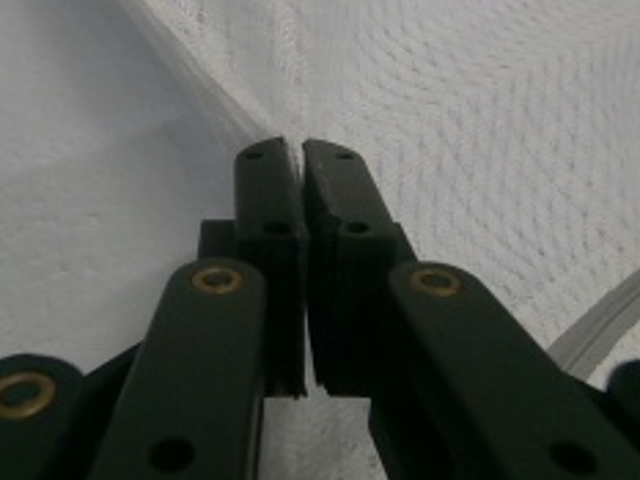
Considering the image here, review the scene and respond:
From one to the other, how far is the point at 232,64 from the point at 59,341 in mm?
65

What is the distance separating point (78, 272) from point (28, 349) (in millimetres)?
16

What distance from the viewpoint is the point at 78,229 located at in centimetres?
11.2

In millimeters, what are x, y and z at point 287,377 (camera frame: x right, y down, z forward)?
(-5, 20, 88)

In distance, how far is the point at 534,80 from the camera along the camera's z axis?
18.3 cm

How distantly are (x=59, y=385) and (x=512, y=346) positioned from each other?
0.048 m

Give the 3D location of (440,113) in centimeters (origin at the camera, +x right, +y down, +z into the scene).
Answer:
(3.2, -3.4, 16.3)

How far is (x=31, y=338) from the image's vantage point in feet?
0.337

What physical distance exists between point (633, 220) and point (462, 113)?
6.4cm

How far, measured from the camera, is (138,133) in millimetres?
122

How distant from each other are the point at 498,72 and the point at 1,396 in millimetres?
160

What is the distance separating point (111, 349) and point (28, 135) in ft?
0.148

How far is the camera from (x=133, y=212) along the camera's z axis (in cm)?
11.7

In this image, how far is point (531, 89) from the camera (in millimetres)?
181

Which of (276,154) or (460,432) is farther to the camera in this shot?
(276,154)

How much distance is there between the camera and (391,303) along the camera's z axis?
7.7 centimetres

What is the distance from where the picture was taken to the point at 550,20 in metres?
0.198

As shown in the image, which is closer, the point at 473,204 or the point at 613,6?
the point at 473,204

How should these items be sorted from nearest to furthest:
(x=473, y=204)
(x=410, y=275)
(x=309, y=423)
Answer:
(x=410, y=275) < (x=309, y=423) < (x=473, y=204)

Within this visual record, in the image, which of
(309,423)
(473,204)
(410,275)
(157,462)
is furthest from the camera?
(473,204)

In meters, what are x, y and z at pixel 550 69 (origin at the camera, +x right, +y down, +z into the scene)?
(0.070, -0.052, 0.188)

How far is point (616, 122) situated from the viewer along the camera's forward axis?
0.196 m

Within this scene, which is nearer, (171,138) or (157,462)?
(157,462)
